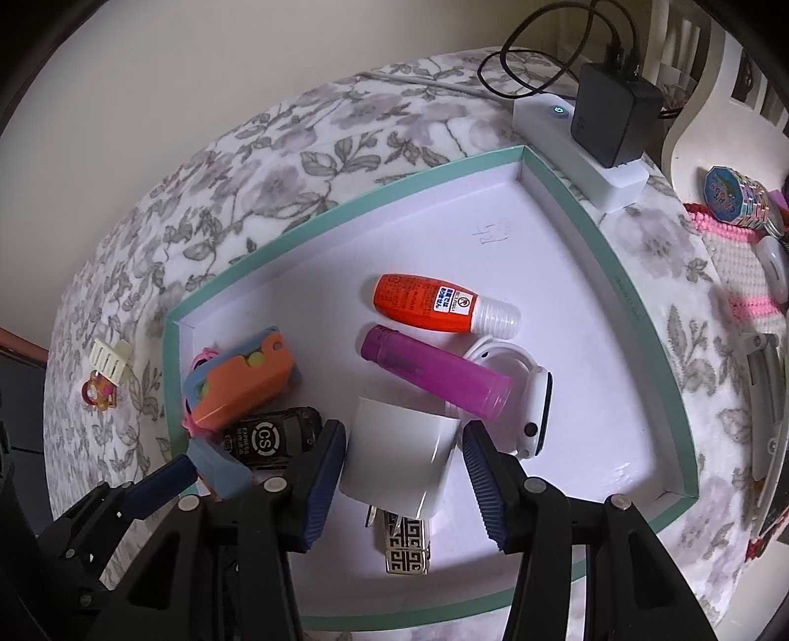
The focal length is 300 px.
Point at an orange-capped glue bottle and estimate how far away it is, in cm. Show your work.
Location: (417, 301)
Edges: (374, 292), (519, 321)
Size in pixels = sqrt((519 - 374)**2 + (321 - 292)**2) = 148 px
Physical size ~ 7.5 cm
Distance from the camera = focal length * physical size / size in pixels = 300 * 7.5 / 148 = 15.2 cm
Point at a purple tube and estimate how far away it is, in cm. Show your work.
Location: (469, 386)
Edges: (426, 390), (443, 350)
Size in pixels = sqrt((443 - 426)**2 + (390 - 350)**2) = 43 px
Physical size ~ 1.9 cm
Distance from the camera = focal length * physical size / size in pixels = 300 * 1.9 / 43 = 13.3 cm
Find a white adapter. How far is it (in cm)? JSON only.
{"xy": [543, 116], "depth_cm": 16.0}
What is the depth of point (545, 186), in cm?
15.5
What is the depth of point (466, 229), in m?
0.18
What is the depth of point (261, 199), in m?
0.23
